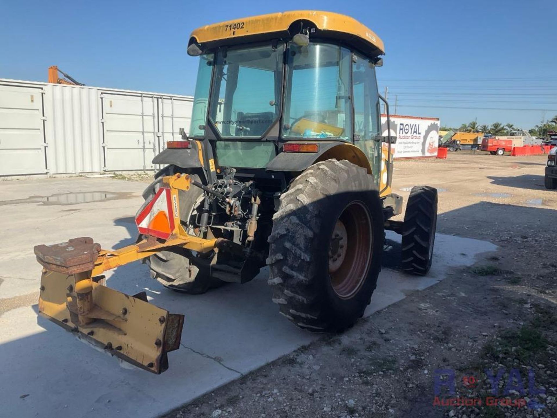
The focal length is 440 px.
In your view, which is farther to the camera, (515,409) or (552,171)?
(552,171)

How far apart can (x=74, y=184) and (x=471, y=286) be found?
40.2 ft

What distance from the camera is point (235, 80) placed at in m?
4.48

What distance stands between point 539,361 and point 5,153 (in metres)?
15.5

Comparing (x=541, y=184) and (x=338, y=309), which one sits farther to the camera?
(x=541, y=184)

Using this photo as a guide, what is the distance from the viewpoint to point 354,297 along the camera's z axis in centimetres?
397

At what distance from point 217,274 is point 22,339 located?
170cm

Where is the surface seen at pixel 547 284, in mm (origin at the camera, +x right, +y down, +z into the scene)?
(3210, 905, 5309)

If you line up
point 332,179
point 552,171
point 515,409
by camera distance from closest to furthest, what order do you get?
1. point 515,409
2. point 332,179
3. point 552,171

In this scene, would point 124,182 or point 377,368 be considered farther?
point 124,182

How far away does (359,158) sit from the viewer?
14.2 ft

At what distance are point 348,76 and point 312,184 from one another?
4.85 feet

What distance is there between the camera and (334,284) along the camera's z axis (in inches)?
161

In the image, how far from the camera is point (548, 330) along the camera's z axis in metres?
4.03

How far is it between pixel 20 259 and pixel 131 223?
96.5 inches

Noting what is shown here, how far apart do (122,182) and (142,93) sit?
4.05 metres

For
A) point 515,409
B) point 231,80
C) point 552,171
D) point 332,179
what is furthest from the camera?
point 552,171

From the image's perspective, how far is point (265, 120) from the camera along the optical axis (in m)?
4.16

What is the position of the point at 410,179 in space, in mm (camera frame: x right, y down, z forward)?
(5257, -1188, 17781)

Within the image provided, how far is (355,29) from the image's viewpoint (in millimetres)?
4043

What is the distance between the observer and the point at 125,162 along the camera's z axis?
16.9m

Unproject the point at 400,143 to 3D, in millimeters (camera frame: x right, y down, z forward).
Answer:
(7389, -3980, 26953)

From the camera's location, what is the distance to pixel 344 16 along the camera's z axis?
394cm
